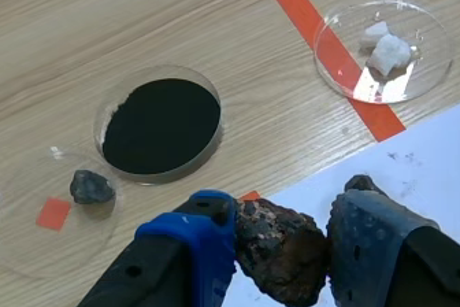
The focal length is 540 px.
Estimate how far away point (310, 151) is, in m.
0.346
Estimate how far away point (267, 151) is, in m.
0.352
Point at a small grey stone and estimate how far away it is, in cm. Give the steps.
Position in the image: (91, 188)
Endpoints: (70, 187), (111, 187)
Size in pixels = 111 - 70 = 41 px
Actual size ≈ 2.6 cm
Depth = focal length * actual size / size in pixels = 540 * 2.6 / 41 = 34.2 cm
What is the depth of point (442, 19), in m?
0.375
